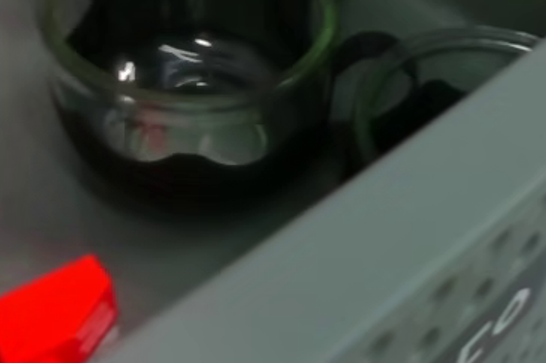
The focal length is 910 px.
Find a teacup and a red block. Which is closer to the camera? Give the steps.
Teacup: pixel (188, 68), depth ≈ 27.0 cm
Red block: pixel (45, 326), depth ≈ 21.0 cm
Depths: 21.0 < 27.0
Closer: red block
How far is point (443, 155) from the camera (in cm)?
7.2
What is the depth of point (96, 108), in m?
0.219
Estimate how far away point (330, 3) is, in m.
0.241
